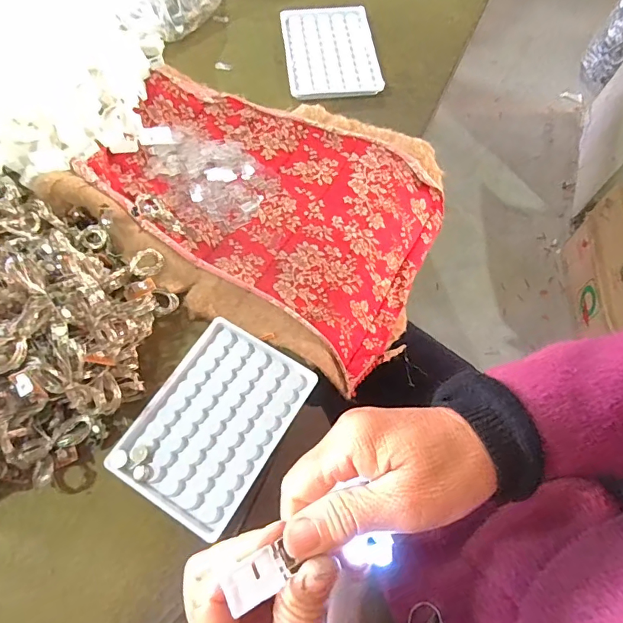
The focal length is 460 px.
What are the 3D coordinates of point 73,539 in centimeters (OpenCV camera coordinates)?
(-15.3, 14.6, 30.0)

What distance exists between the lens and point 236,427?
0.33 meters

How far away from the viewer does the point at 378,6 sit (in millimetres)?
527

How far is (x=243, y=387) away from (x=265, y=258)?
0.11m

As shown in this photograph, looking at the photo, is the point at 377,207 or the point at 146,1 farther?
the point at 146,1

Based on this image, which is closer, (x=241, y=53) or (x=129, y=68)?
(x=129, y=68)

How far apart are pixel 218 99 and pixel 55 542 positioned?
0.39m

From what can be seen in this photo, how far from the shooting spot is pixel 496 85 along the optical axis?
1.48m

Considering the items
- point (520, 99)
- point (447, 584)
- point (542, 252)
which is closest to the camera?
point (447, 584)

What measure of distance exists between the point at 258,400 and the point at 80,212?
0.21 meters

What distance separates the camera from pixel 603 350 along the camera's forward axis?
0.27 meters

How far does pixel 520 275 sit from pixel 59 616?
1167 millimetres

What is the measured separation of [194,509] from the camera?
30.6 cm

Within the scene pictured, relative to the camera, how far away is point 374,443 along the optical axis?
0.744 ft

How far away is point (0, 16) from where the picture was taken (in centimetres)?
46.5

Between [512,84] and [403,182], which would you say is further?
[512,84]

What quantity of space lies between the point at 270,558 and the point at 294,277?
0.689 feet

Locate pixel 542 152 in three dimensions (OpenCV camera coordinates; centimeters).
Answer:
(68.7, -47.3, 133.3)

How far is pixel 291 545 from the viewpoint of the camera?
218 mm

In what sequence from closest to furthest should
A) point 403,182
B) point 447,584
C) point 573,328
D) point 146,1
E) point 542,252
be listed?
point 447,584 → point 403,182 → point 146,1 → point 573,328 → point 542,252

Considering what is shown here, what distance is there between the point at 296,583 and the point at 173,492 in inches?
4.98

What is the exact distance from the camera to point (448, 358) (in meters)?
0.51

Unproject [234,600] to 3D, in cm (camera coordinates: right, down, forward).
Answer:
(-3.5, 13.0, 20.9)
